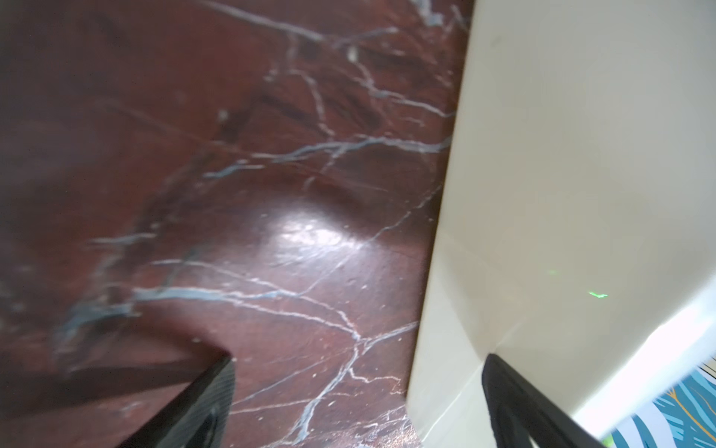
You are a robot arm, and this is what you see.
Prompt: Let me know the depth of the surface at (96, 430).
A) 0.05 meters B) 0.03 meters C) 0.08 meters D) 0.02 meters
Response: C

Prompt: What is the distance between the camera and the surface at (60, 432)?
A) 0.16 meters B) 0.04 meters C) 0.08 meters
Response: C

Prompt: How far into the scene is the surface at (355, 350), counting from the camera?
A) 0.26 meters B) 0.13 meters
Response: B

Prompt: how far between the surface at (318, 246) and the surface at (60, 432)
A) 0.10 meters B) 0.05 meters C) 0.01 meters D) 0.02 meters
Response: A

Prompt: which is nearer, the surface at (287, 339) or the surface at (378, 59)
A) the surface at (287, 339) B) the surface at (378, 59)
Response: B

Prompt: Where along the depth axis is the surface at (318, 246), counting from the camera?
A) 0.09 meters B) 0.05 meters
Response: A

Prompt: How far from the camera would you say the surface at (398, 32) is?
A) 0.07 meters B) 0.04 meters
Response: A

